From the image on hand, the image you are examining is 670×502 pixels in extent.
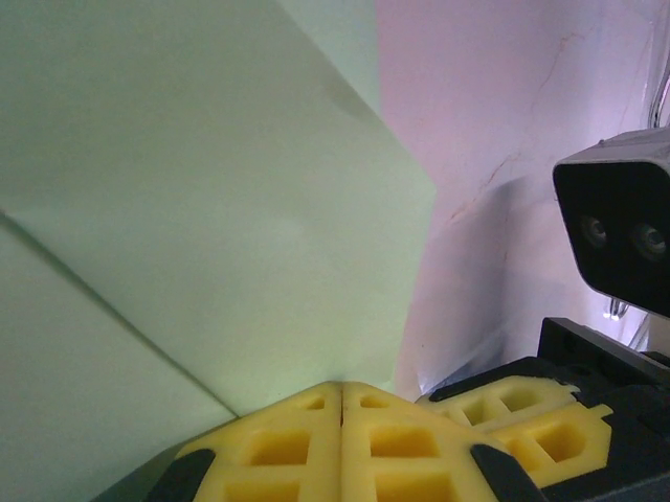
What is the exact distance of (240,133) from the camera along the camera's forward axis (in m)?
0.064

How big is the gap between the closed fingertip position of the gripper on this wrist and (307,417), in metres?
0.022

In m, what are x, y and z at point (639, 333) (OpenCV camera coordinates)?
(0.341, 0.093, 0.457)

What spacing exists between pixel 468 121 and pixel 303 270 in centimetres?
6.5

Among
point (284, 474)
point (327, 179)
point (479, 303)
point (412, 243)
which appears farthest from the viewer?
point (479, 303)

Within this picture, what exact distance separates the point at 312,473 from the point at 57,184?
5.0 cm

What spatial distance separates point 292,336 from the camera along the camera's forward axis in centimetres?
8.1

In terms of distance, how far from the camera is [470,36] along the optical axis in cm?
10.2

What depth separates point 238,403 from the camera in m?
0.075

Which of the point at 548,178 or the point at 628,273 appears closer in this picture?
the point at 628,273

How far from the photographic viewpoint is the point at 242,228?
0.068 meters

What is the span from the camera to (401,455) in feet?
0.239

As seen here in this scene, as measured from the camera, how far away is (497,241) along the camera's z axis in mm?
140

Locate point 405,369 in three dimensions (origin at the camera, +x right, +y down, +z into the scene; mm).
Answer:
(20, 33, 115)

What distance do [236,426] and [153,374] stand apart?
0.057ft

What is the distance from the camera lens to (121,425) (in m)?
0.061

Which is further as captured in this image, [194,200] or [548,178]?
[548,178]

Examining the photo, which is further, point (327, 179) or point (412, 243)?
point (412, 243)

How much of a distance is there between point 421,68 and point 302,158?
39 millimetres

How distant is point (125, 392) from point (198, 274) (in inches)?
0.79

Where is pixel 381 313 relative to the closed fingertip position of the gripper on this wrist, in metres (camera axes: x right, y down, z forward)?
(0.010, -0.020, 0.007)

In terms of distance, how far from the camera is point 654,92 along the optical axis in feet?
0.836

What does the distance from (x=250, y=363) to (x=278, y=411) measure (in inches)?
0.41

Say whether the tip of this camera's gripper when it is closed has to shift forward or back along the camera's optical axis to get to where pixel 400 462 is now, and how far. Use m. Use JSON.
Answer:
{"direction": "back", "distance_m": 0.034}

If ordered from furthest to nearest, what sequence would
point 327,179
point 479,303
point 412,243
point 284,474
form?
point 479,303
point 412,243
point 327,179
point 284,474

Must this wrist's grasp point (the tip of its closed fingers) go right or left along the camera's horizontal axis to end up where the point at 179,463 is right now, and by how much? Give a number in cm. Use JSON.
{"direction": "left", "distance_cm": 2.4}

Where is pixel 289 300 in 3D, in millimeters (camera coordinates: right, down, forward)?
(-9, 10, 79)
